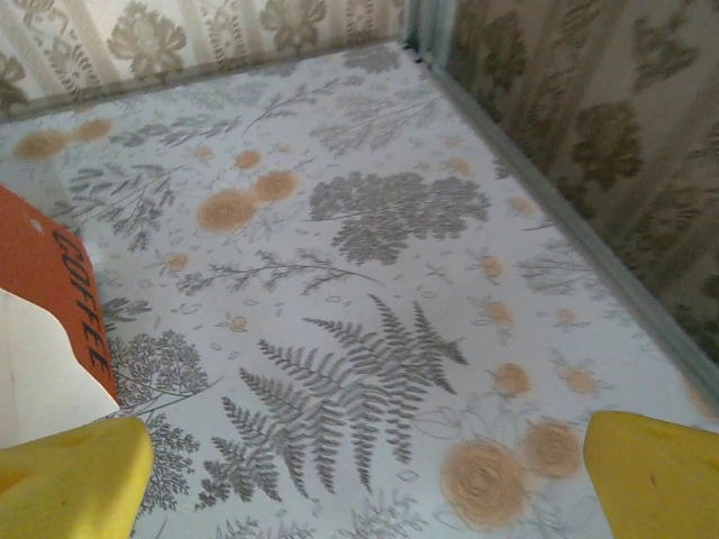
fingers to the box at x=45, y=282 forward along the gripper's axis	12.3 cm
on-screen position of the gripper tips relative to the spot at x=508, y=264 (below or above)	below
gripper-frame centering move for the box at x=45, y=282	left by 15.7 cm, down by 2.5 cm
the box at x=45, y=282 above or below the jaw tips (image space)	above
